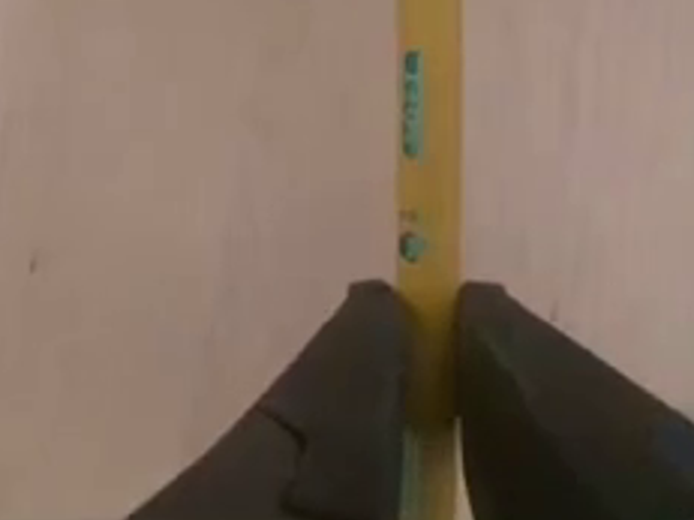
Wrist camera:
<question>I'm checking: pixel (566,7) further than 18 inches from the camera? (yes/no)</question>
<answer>no</answer>
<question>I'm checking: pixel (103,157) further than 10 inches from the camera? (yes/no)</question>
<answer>no</answer>
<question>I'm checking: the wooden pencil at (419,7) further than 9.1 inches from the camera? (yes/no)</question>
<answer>no</answer>
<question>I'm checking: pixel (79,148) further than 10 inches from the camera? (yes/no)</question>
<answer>no</answer>
